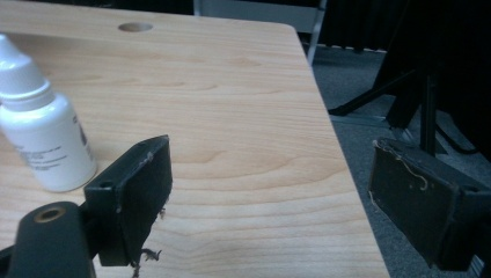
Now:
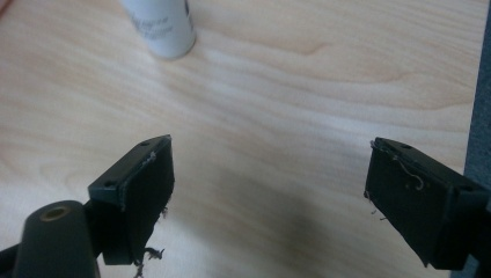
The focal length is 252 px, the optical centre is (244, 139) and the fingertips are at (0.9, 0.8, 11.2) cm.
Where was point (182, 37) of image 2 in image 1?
[80, 167]
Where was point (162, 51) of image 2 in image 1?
[56, 182]
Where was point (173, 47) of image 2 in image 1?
[69, 178]
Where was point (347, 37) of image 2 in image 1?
[237, 144]
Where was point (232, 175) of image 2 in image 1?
out of view
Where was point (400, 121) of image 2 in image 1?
[300, 194]
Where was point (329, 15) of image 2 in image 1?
[218, 133]
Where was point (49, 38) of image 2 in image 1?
out of view
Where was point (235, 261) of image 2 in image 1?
out of view
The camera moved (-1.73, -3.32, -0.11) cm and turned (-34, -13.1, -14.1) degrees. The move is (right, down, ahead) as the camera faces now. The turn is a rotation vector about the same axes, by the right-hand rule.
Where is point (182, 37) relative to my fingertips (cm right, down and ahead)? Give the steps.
Same point in image 1: (80, 167)
Lens distortion: small
Corrected for the turn = (80, 167) rotated by (34, 13.1, 14.1) degrees = (152, -24)
Disparity in y = -24 − 37 = -61 px
Pixels from centre = -24 − 139 = -163 px
Depth = (focal length × move down − pixels from centre × move ahead) ÷ disparity = (252 × (-3.32) − (-163) × (-0.11)) ÷ (-61) = (-836.64 − 17.93) ÷ (-61) = -854.57 ÷ (-61) = 14.0 cm
Right of the camera = (x − centre x) × depth ÷ focal length = (182 − 244) × 14.0 ÷ 252 = -3.4 cm
Down from the camera = (y − centre y) × depth ÷ focal length = (37 − 139) × 14.0 ÷ 252 = -5.7 cm
Offset = (right, down, depth) − fingertips = (-3.4, -5.7, 14.0) − (0.9, 0.8, 11.2) = (-4.3, -6.5, 2.8) cm
Between the fingers? no
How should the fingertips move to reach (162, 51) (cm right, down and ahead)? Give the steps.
Same point in image 1: (56, 182)
Lens distortion: small
Corrected for the turn = (56, 182) rotated by (34, 13.1, 14.1) degrees = (131, -12)
Disparity in y = -12 − 51 = -63 px
Pixels from centre = -12 − 139 = -151 px
Depth = (focal length × move down − pixels from centre × move ahead) ÷ disparity = (252 × (-3.32) − (-151) × (-0.11)) ÷ (-63) = (-836.64 − 16.61) ÷ (-63) = -853.25 ÷ (-63) = 13.5 cm
Right of the camera = (x − centre x) × depth ÷ focal length = (162 − 244) × 13.5 ÷ 252 = -4.4 cm
Down from the camera = (y − centre y) × depth ÷ focal length = (51 − 139) × 13.5 ÷ 252 = -4.7 cm
Offset = (right, down, depth) − fingertips = (-4.4, -4.7, 13.5) − (0.9, 0.8, 11.2) = (-5.3, -5.5, 2.3) cm
Between the fingers? no
